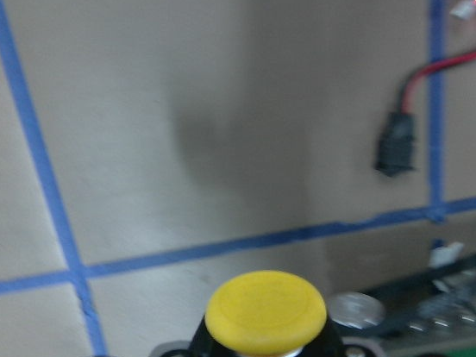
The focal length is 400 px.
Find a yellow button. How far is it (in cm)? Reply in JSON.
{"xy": [264, 313], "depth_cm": 12.7}
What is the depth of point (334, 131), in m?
0.246
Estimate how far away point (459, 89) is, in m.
0.243
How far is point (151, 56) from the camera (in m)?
0.227
